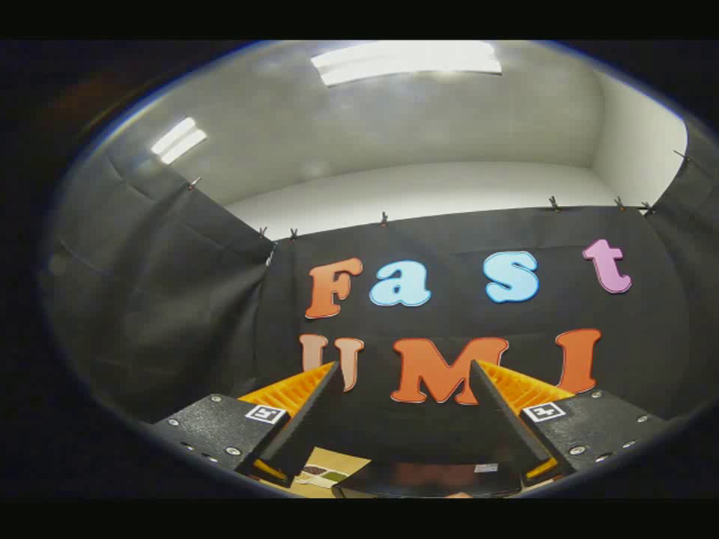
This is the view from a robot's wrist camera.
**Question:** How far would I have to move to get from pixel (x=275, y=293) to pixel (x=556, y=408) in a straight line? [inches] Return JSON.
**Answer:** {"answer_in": 44.9}

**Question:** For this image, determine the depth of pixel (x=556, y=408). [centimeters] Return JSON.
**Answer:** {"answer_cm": 5.4}

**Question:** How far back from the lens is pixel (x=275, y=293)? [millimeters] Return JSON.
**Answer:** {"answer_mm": 1095}

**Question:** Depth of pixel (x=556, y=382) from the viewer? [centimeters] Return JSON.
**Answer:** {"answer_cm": 44.2}

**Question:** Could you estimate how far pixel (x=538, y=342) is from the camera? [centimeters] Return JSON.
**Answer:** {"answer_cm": 52.8}

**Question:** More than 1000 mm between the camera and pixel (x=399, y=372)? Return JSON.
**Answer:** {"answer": false}

